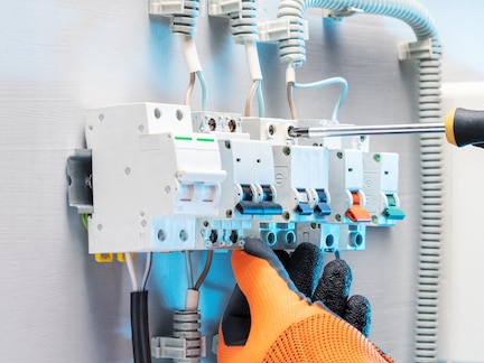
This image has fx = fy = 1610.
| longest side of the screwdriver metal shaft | 0.106 m |
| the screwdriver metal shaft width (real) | 0.005 m |
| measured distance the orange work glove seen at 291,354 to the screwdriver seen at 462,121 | 0.176 m |
